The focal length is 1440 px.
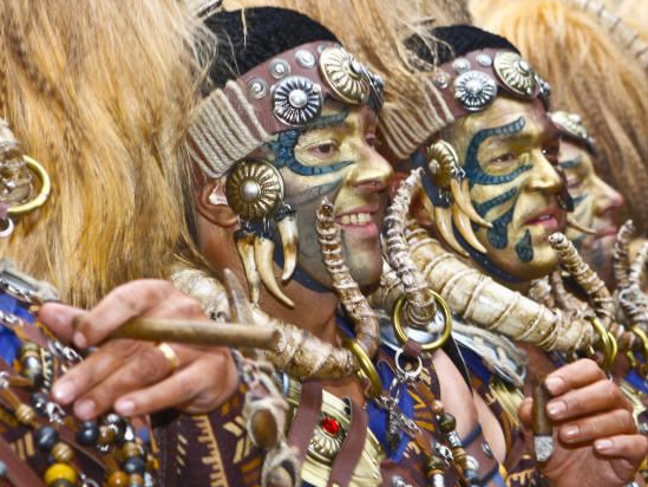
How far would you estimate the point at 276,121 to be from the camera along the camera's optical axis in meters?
2.31

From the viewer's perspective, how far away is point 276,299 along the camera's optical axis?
2.33m

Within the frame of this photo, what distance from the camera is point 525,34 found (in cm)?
389

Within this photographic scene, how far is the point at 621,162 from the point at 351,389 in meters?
1.83

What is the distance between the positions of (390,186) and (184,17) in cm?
45

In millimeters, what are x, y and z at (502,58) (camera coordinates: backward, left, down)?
(-2967, -370, -383)

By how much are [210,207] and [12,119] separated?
13.7 inches

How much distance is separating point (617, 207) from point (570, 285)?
0.46 metres

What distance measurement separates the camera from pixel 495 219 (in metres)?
2.89

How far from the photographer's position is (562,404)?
227cm

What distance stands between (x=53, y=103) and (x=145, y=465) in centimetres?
66

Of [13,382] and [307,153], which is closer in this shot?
[13,382]

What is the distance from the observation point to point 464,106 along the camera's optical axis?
2.91m

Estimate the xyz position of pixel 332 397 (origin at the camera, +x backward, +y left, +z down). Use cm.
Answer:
(-226, -1, 24)

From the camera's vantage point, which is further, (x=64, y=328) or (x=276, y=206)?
(x=276, y=206)

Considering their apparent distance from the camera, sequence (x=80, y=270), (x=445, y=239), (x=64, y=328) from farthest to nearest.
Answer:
(x=445, y=239)
(x=80, y=270)
(x=64, y=328)

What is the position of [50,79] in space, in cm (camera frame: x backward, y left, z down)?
(-223, 42, -25)

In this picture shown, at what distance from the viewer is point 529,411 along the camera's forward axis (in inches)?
92.4

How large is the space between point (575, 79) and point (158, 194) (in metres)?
1.89

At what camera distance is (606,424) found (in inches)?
90.7

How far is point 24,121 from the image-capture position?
221cm

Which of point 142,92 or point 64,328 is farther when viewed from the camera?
point 142,92

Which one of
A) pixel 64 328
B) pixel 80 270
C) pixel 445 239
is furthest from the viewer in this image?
pixel 445 239
